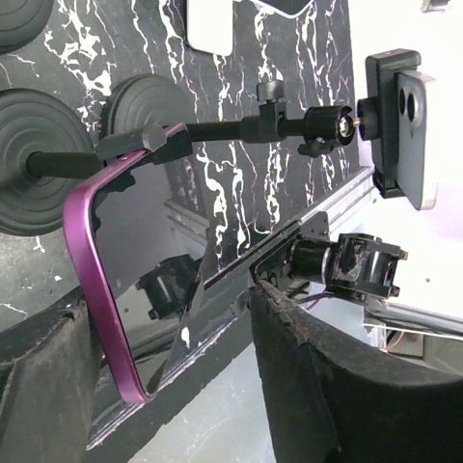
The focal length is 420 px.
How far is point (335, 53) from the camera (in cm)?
64.0
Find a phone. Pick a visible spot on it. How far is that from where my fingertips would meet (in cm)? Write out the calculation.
Where the fingertips would meet: pixel (177, 285), depth ≈ 14.9 cm
Phone: pixel (136, 259), depth ≈ 13.4 cm
Ahead = object depth − fingertip depth = 13.4 − 14.9 = -1.5 cm
Right of the fingertips ≈ -1.3 cm
Down from the fingertips ≈ -1.0 cm
Straight-line distance = √(ahead² + right² + down²) = √((-1.5)² + (-1.3)² + (-1.0)²) = 2.2 cm
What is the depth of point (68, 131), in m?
0.333
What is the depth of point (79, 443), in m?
0.110
